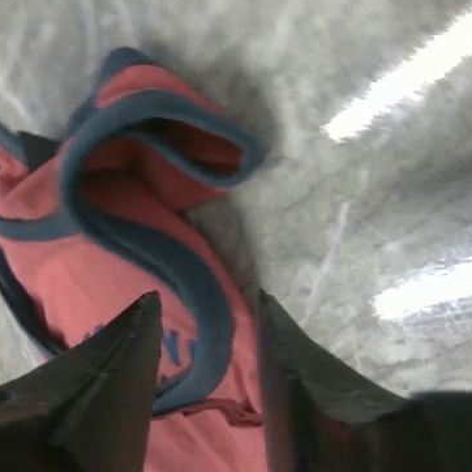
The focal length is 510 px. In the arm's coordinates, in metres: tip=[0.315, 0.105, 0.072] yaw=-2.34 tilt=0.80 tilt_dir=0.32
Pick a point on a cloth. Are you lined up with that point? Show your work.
Cloth: pixel (82, 230)
Spot straight below the gripper: (327, 227)
Gap right in the image: about -0.067 m
Gap up in the image: about -0.002 m
Image right, in the arm's axes = (cos(yaw), sin(yaw)) = (cos(-2.34), sin(-2.34)) = (-0.696, -0.718)
Image up, in the arm's axes = (-sin(yaw), cos(yaw)) = (0.718, -0.696)
Move = gap right * image right + gap up * image up = -0.067 * (-0.696, -0.718) + (-0.002) * (0.718, -0.696) = (0.045, 0.049) m
New position = tip + move = (0.315, 0.105) + (0.045, 0.049) = (0.360, 0.154) m
Length of the move = sqrt(0.045^2 + 0.049^2) = 0.067 m
Lined up (within 0.02 m)? 0.067 >= 0.02, so no
